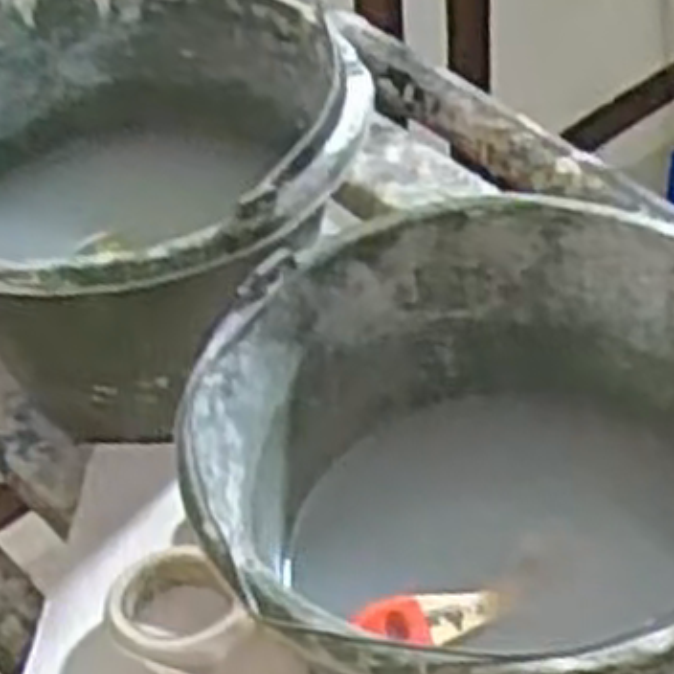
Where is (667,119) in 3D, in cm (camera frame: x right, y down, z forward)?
(61.3, -40.4, 284.9)

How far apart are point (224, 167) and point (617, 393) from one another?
0.26 metres

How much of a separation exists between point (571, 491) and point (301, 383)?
162mm

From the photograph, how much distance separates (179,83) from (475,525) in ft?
0.94

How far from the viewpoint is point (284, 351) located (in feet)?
2.08

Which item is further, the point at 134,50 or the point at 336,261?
the point at 134,50

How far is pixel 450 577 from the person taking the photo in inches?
29.40

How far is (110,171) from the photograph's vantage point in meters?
0.83

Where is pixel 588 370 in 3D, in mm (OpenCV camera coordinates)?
(114, 15, 691)

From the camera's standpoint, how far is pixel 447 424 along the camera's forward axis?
711 mm

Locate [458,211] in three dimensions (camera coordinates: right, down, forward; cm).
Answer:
(5.2, -5.4, 66.1)

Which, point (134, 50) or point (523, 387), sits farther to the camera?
point (134, 50)

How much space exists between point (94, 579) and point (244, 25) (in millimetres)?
300

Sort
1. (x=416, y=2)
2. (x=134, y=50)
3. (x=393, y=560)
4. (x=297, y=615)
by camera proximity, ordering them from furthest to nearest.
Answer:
(x=416, y=2) → (x=134, y=50) → (x=393, y=560) → (x=297, y=615)

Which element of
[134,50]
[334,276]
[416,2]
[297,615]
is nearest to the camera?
[297,615]

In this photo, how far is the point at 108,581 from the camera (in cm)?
71.3

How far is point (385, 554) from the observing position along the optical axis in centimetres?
73.8

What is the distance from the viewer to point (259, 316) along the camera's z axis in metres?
0.62

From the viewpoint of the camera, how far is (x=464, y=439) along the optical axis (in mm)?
716

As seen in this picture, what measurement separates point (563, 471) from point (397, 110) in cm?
37.8

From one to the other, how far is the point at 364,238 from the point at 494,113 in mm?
350

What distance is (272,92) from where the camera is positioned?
0.82 meters
